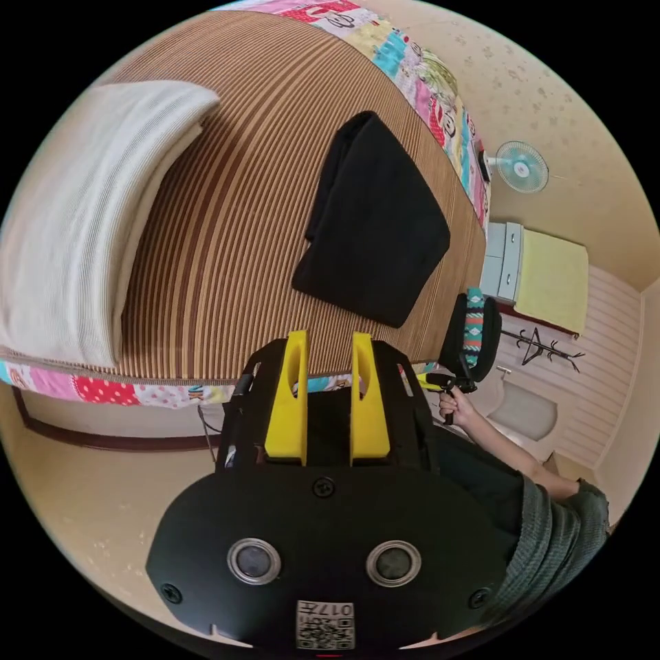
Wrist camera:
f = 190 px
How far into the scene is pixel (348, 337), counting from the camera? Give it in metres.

Its depth is about 0.446 metres.

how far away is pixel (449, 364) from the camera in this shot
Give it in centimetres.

About 91.6 centimetres.

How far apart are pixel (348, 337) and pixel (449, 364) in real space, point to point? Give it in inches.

Close to 30.0 inches.

